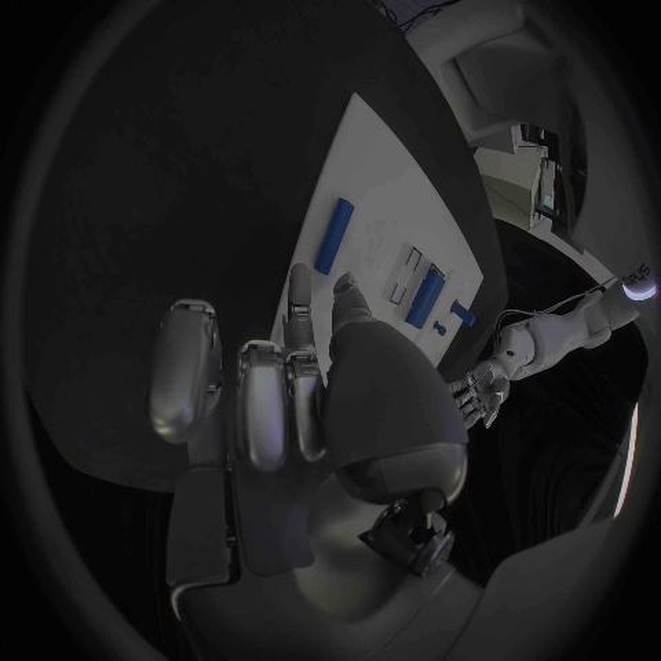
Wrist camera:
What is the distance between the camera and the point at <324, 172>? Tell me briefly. About 13.1 cm from the camera.
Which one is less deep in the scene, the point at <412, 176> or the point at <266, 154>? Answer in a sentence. I'd say the point at <266, 154>.
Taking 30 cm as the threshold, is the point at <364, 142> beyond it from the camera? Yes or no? no
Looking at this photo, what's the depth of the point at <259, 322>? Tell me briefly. Roughly 16.6 cm.
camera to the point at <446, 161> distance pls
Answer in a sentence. Its depth is about 16.8 cm.
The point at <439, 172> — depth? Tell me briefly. About 17.2 cm.
